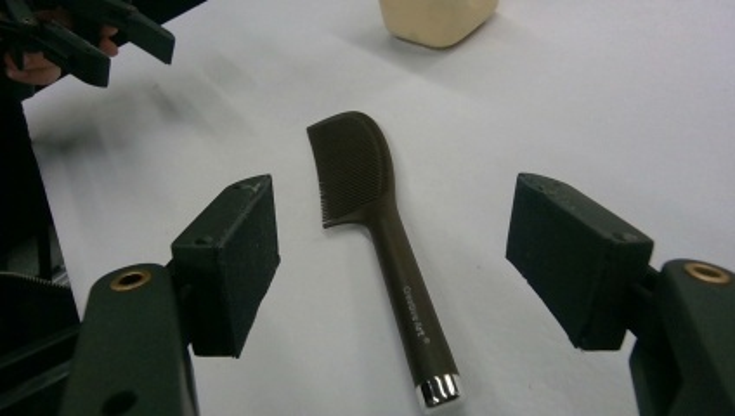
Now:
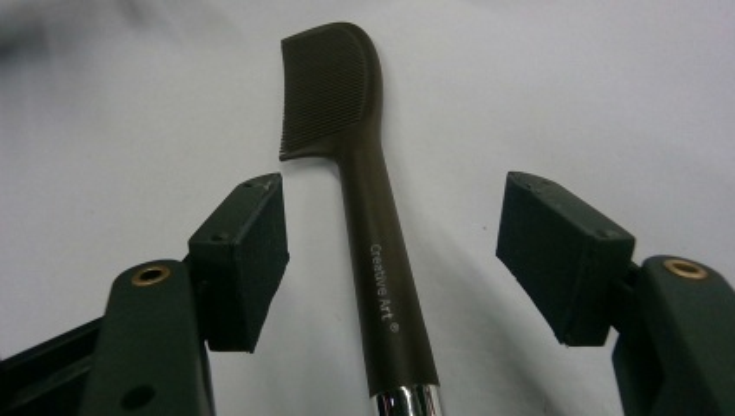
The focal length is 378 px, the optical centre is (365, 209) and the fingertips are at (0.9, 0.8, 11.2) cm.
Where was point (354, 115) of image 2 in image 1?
[376, 188]
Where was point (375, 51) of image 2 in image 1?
[382, 134]
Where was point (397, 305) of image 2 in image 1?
[426, 325]
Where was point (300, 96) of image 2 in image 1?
[331, 174]
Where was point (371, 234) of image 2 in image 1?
[402, 280]
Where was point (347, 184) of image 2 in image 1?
[378, 244]
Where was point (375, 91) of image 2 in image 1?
[388, 166]
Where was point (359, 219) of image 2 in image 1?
[392, 270]
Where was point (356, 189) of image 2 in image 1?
[386, 249]
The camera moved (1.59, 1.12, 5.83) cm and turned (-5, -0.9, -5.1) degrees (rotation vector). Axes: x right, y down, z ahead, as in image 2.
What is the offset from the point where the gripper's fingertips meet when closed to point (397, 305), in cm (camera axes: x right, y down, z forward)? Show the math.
Same point in image 1: (426, 325)
Lens distortion: small
Without the rotation = (426, 325) rotated by (5, 0.9, 5.1) degrees = (422, 295)
Disparity in x = 422 - 397 = 25 px
Pixels from centre = 422 - 365 = 57 px
Depth = (focal length · move right - pixels from centre · move ahead) / disparity = (378 · 1.59 - 57 · 5.83) / 25 = (601.02 - 332.31) / 25 = 268.71 / 25 = 10.7 cm
Right of the camera = (x - centre x) · depth / focal length = (397 - 365) · 10.7 / 378 = 0.9 cm
Down from the camera = (y - centre y) · depth / focal length = (305 - 209) · 10.7 / 378 = 2.7 cm
From the fingertips = (right, down, depth) - fingertips = (0.9, 2.7, 10.7) - (0.9, 0.8, 11.2) = (0.0, 1.9, -0.5) cm
Is that point where the fingertips would close? maybe
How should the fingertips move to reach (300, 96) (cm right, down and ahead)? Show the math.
Same point in image 1: (331, 174)
Lens distortion: small
Without the rotation = (331, 174) rotated by (5, 0.9, 5.1) degrees = (341, 138)
Disparity in y = 138 - 96 = 42 px
Pixels from centre = 138 - 209 = -71 px
Depth = (focal length · move down - pixels from centre · move ahead) / disparity = (378 · 1.12 - (-71) · 5.83) / 42 = (423.36 - (-413.93)) / 42 = 837.29 / 42 = 19.9 cm
Right of the camera = (x - centre x) · depth / focal length = (300 - 365) · 19.9 / 378 = -3.4 cm
Down from the camera = (y - centre y) · depth / focal length = (96 - 209) · 19.9 / 378 = -5.9 cm
From the fingertips = (right, down, depth) - fingertips = (-3.4, -5.9, 19.9) - (0.9, 0.8, 11.2) = (-4.3, -6.7, 8.7) cm
Is that point where the fingertips would close? no
